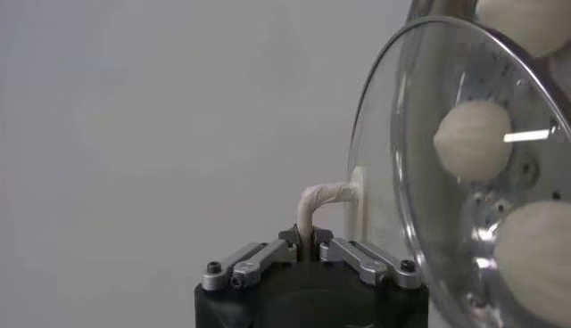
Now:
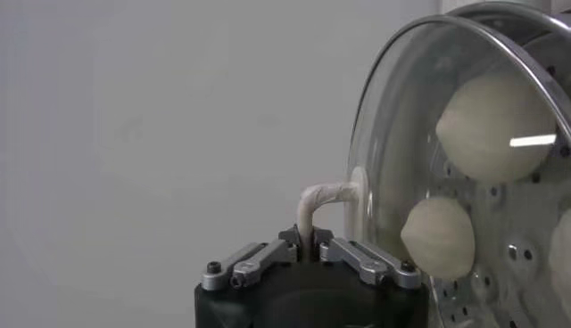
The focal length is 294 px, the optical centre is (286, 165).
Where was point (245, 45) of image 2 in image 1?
out of view
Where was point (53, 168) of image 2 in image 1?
[80, 122]
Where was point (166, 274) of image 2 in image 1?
[191, 224]
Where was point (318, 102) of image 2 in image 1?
[337, 53]
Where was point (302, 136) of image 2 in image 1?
[322, 88]
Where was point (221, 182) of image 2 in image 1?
[243, 133]
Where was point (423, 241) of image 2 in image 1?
[460, 137]
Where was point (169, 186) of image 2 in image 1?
[192, 138]
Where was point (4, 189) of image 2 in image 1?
[34, 142]
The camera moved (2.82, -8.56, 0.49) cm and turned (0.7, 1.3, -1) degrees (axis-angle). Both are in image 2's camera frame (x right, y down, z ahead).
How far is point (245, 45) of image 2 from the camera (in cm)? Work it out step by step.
Match in image 1: out of view, so can't triangulate
Depth by eye ≈ 55.0 cm
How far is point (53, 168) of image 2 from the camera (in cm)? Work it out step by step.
Match in image 1: (80, 122)
Lens distortion: small
With the camera's turn undone = (80, 122) rotated by (-0.7, -1.3, 1) degrees = (71, 121)
Parallax in y = 121 − 168 = -47 px
Pixels from centre = 121 − 165 = -44 px
Depth = (focal length × move down − pixels from centre × move ahead) ÷ parallax = (294 × (-8.56) − (-44) × 0.49) ÷ (-47) = (-2516.64 − (-21.56)) ÷ (-47) = -2495.08 ÷ (-47) = 53.1 cm
